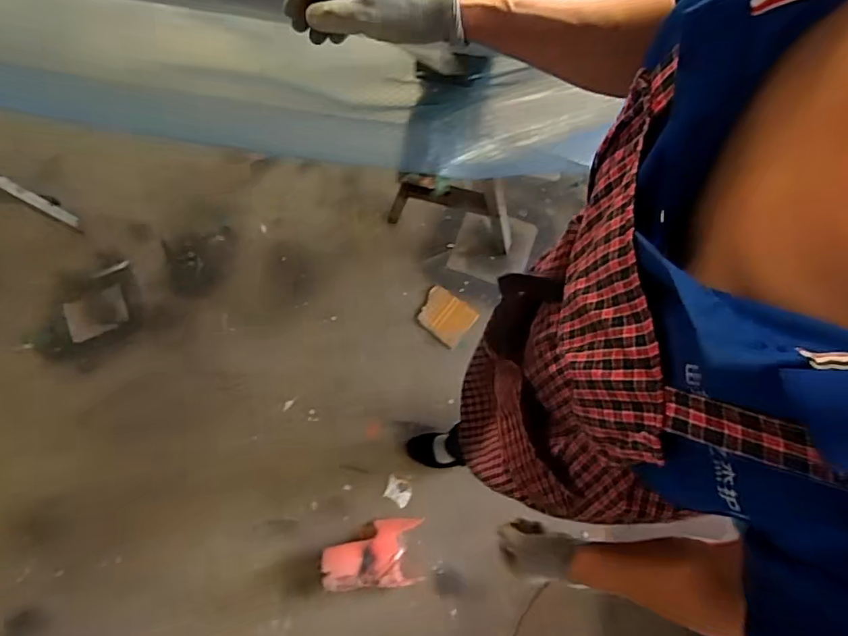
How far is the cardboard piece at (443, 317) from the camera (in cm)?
148.8
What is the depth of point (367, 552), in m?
1.218
